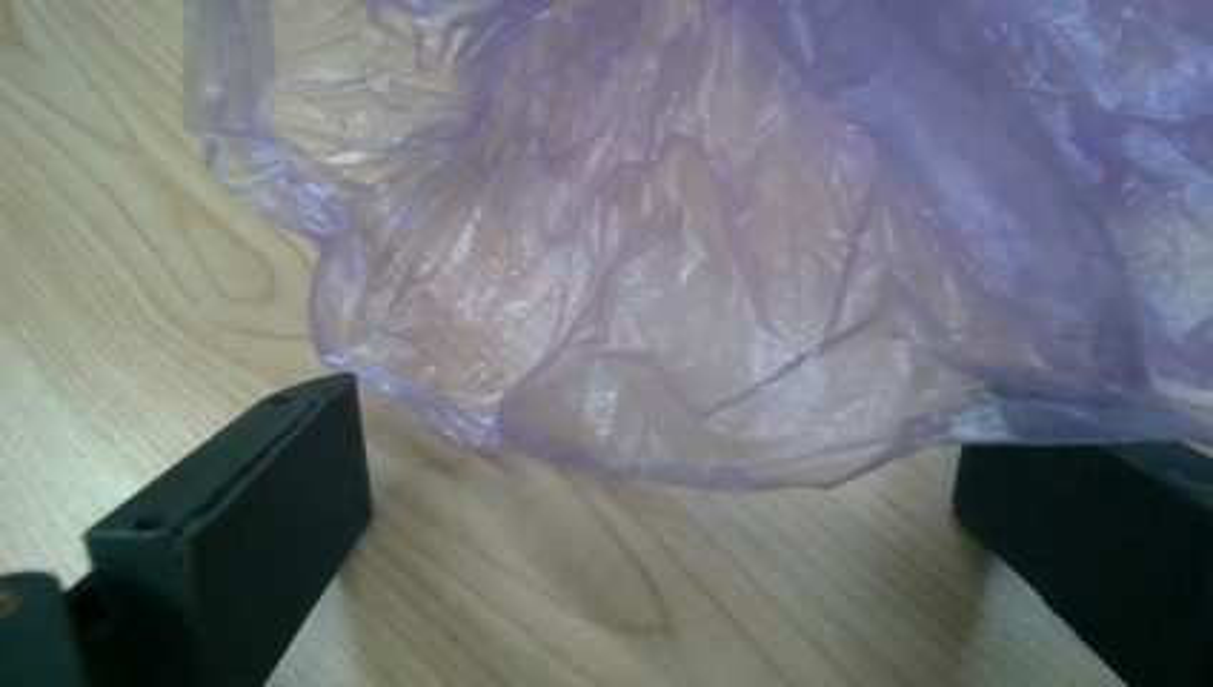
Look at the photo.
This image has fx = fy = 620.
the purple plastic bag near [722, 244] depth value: 5 in
